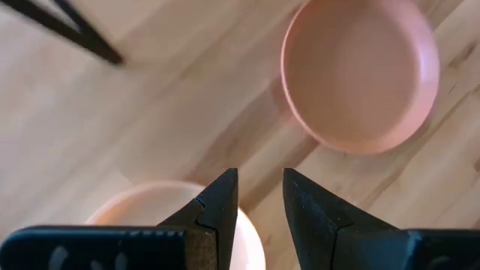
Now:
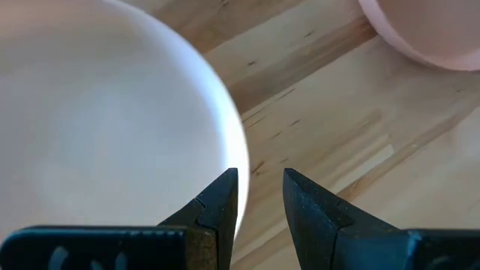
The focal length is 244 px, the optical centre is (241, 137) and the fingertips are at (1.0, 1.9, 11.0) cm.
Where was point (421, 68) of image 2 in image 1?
[354, 156]
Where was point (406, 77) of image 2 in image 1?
[349, 160]
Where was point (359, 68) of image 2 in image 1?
[317, 164]
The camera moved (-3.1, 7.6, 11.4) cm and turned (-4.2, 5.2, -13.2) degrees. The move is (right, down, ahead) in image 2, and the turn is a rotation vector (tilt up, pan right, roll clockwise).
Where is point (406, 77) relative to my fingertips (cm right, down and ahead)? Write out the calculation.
Match in image 1: (349, 160)
Lens distortion: small
Corrected for the turn = (349, 160) rotated by (4.2, -5.2, 13.2) degrees = (317, 162)
Disparity in x = 317 - 406 = -89 px
Pixels from centre = 317 - 241 = 76 px
Depth = (focal length * move right - pixels from centre * move ahead) / disparity = (244 * (-3.1) - 76 * 11.4) / (-89) = (-756.4 - 866.4) / (-89) = -1622.8 / (-89) = 18.2 cm
Right of the camera: about 12.5 cm
Down from the camera: about -4.5 cm
Offset = (right, down, depth) - fingertips = (12.5, -4.5, 18.2) - (1.0, 1.9, 11.0) = (11.5, -6.4, 7.2) cm
Would closing now pinch that exact spot? no
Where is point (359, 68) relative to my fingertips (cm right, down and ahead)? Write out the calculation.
Match in image 1: (317, 164)
Lens distortion: small
Corrected for the turn = (317, 164) rotated by (4.2, -5.2, 13.2) degrees = (287, 159)
Disparity in y = 159 - 68 = 91 px
Pixels from centre = 159 - 137 = 22 px
Depth = (focal length * move down - pixels from centre * move ahead) / disparity = (244 * 7.6 - 22 * 11.4) / 91 = (1854.4 - 250.8) / 91 = 1603.6 / 91 = 17.6 cm
Right of the camera = (x - centre x) * depth / focal length = (359 - 241) * 17.6 / 244 = 8.5 cm
Down from the camera = (y - centre y) * depth / focal length = (68 - 137) * 17.6 / 244 = -5.0 cm
Offset = (right, down, depth) - fingertips = (8.5, -5.0, 17.6) - (1.0, 1.9, 11.0) = (7.5, -6.9, 6.6) cm
Would closing now pinch that exact spot? no
